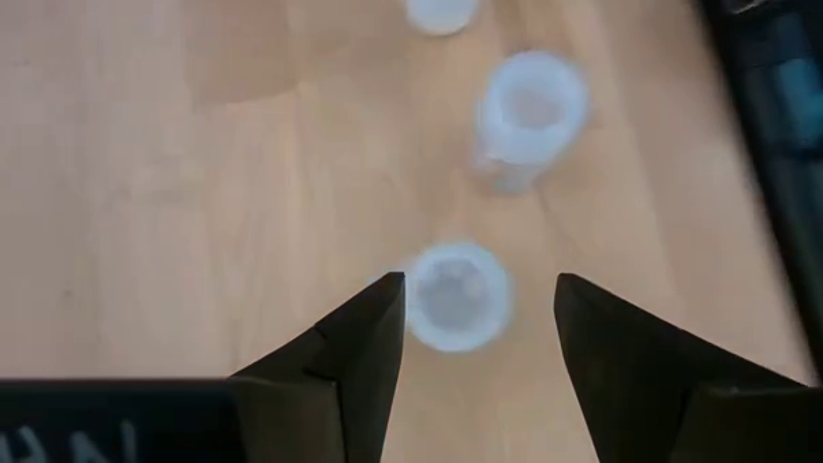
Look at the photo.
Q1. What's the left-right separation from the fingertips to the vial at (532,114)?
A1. right 1.7 cm

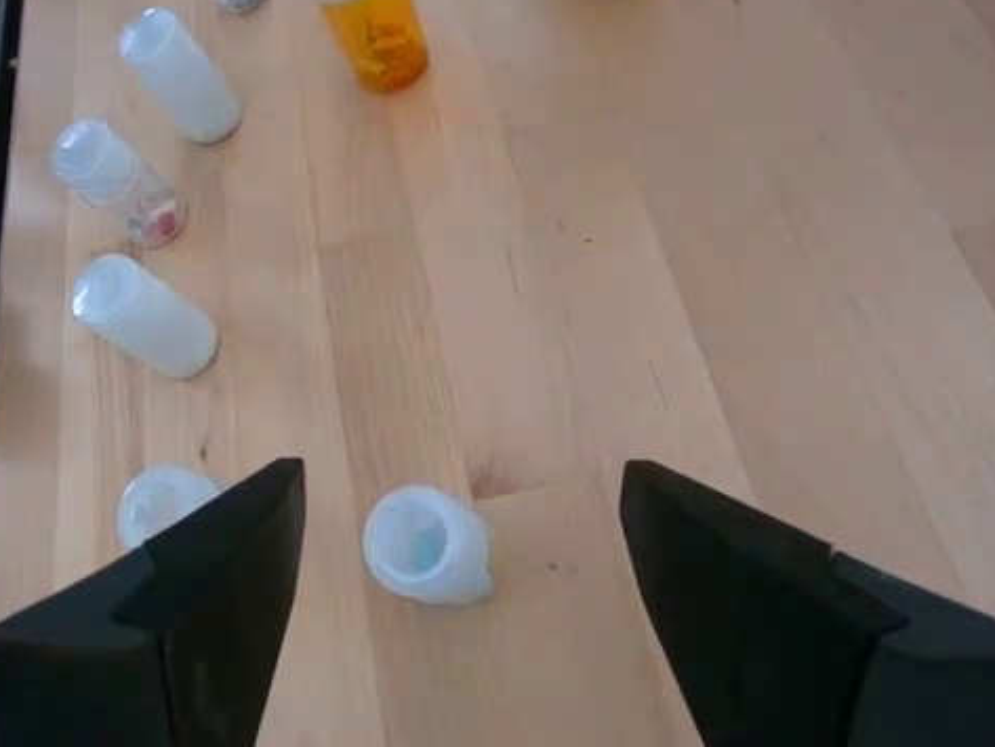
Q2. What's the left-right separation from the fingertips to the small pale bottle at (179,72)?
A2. left 11.9 cm

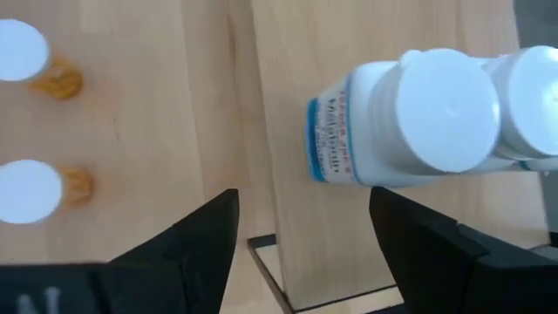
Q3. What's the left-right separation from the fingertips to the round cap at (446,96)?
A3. right 4.0 cm

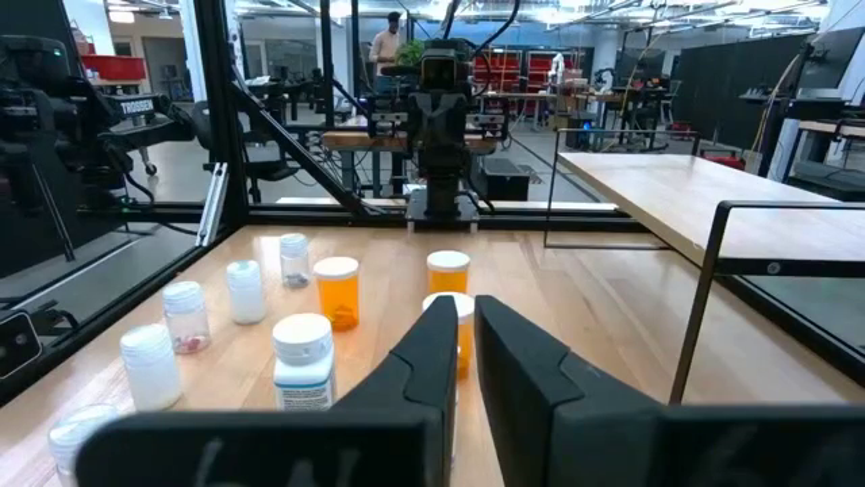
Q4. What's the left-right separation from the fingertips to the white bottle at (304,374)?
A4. left 9.4 cm

